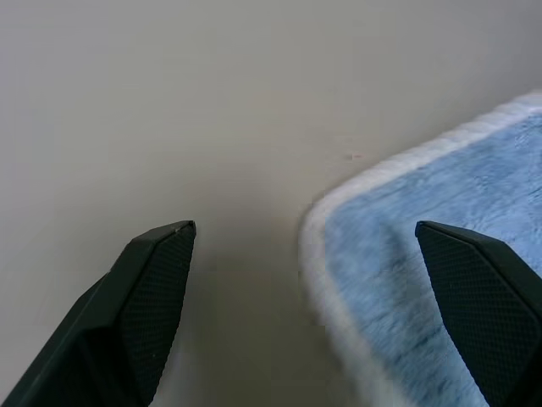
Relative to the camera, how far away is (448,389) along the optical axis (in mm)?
94

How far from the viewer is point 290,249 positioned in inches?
4.59

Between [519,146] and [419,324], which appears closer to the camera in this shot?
[419,324]

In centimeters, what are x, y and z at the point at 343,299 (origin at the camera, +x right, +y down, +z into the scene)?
(2.3, 3.0, 10.5)

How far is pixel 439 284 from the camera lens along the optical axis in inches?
3.57

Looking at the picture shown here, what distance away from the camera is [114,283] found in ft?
0.210

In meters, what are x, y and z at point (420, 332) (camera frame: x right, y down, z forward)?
(0.046, 0.039, 0.101)

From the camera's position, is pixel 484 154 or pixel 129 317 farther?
pixel 484 154

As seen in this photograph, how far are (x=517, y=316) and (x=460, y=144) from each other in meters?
0.106

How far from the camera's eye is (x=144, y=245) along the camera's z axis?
0.242 ft

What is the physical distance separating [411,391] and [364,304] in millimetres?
26

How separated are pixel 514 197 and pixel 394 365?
0.090 meters

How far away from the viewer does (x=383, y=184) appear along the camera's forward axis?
5.24 inches

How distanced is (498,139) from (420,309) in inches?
3.79

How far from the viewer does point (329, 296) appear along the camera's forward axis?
10.5cm

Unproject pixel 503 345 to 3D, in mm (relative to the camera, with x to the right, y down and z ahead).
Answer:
(46, 28, 65)

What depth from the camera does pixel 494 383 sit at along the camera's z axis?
67 millimetres

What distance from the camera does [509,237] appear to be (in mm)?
127

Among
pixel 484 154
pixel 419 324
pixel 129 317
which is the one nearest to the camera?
pixel 129 317

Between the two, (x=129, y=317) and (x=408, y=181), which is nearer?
(x=129, y=317)

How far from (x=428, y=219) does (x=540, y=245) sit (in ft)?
0.149

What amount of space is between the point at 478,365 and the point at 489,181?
0.300 ft

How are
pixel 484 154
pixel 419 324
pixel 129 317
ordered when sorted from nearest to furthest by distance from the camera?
pixel 129 317
pixel 419 324
pixel 484 154
